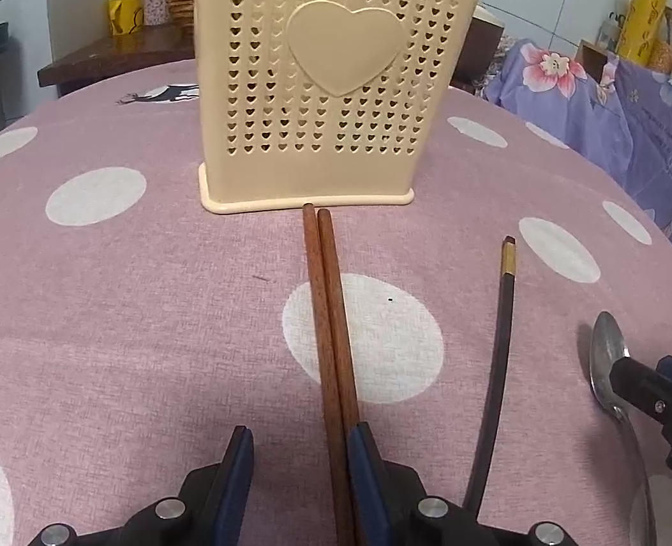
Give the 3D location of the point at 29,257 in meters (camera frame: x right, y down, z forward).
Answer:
(-0.167, -0.016, 0.168)

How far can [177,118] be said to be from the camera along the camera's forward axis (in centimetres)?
31.1

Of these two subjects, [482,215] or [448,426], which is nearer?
[448,426]

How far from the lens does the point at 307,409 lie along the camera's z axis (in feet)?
0.447

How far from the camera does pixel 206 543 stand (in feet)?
0.195

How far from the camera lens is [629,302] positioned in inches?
9.09

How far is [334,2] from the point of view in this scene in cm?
14.6

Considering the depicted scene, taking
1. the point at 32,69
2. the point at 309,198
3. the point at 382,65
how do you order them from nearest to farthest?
the point at 382,65 < the point at 309,198 < the point at 32,69

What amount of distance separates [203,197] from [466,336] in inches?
6.35

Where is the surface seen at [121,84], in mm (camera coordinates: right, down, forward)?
(-250, -242, 388)

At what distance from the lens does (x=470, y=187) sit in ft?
0.951

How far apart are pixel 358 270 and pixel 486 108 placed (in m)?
0.433

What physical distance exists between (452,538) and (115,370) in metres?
0.132

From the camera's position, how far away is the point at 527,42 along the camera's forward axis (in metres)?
0.609

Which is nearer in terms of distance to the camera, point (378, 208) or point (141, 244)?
point (141, 244)

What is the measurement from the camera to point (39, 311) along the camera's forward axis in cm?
14.5

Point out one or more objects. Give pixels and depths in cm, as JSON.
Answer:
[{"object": "cream utensil holder", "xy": [321, 80], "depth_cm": 17.4}, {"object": "pink polka-dot tablecloth", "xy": [78, 322], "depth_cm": 14.5}]

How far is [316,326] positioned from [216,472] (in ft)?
0.288
